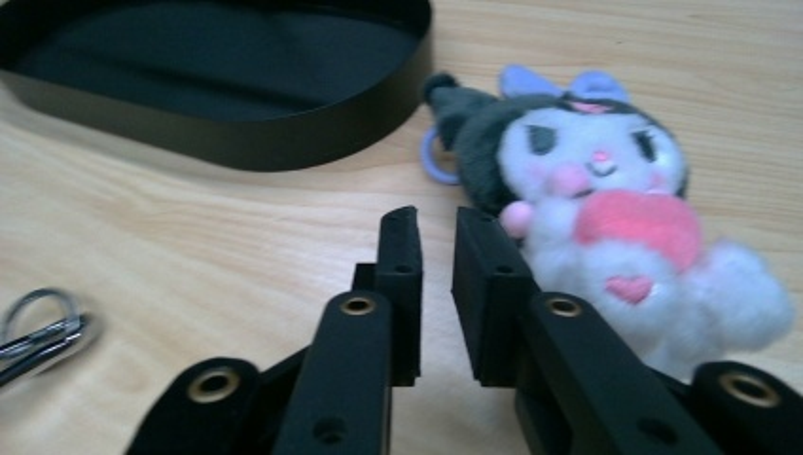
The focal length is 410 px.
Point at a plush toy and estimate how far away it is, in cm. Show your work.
Location: (572, 167)
Edge pixels: (502, 97), (732, 349)
Size in the image = √((732 − 502)² + (349 − 97)²) = 341 px
Real size ≈ 9.0 cm
Distance from the camera = focal length × real size ÷ size in the image = 410 × 9.0 ÷ 341 = 10.8 cm
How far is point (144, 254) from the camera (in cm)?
17.0
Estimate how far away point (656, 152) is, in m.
0.117
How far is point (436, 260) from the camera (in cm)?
15.4
